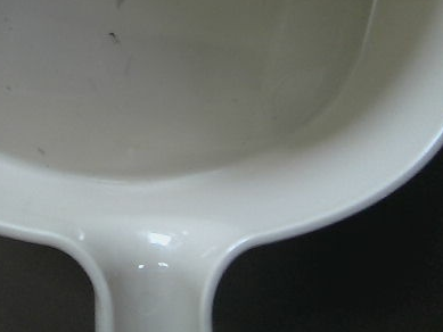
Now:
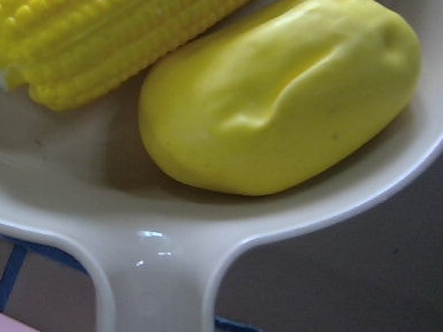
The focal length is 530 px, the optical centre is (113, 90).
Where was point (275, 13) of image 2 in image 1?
out of view
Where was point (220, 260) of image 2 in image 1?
moved
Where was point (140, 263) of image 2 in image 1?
moved
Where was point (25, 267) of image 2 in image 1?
out of view
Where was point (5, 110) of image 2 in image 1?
out of view
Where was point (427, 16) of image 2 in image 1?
out of view
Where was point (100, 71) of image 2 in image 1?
out of view
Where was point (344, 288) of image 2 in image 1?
out of view
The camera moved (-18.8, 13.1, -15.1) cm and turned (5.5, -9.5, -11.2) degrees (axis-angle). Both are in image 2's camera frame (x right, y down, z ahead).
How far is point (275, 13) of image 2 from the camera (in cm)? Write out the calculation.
In image 1: out of view, so can't triangulate
Depth ≈ 16.2 cm
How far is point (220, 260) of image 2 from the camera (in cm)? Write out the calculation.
In image 1: it moved, so can't triangulate
Depth ≈ 14.0 cm
